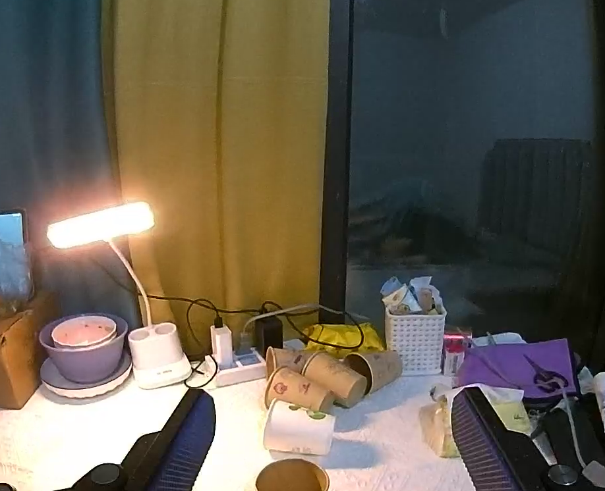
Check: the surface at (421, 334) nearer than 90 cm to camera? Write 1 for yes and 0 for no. 1
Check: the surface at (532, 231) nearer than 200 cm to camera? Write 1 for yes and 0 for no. 1
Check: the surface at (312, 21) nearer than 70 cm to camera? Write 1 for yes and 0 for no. 1
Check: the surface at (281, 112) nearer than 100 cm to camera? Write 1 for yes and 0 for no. 1
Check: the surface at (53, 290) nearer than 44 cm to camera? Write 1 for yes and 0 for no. 0
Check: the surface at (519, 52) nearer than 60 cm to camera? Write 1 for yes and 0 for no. 0
